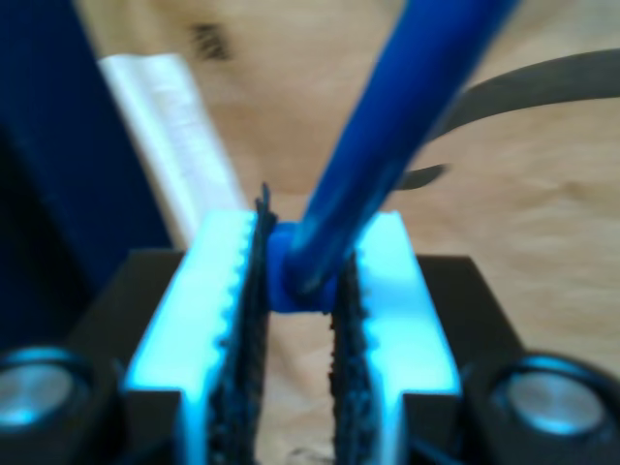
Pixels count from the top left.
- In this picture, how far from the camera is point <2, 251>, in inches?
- Roughly 19.1 inches from the viewpoint.
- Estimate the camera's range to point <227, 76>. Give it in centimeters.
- Approximately 32.2 centimeters.
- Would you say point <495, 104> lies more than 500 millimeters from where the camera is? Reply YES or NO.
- NO.
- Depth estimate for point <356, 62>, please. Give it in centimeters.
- 29.7 centimeters.
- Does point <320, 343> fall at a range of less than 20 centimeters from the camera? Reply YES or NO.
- NO.
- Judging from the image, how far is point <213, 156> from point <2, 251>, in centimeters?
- Around 23.9 centimeters, point to point.
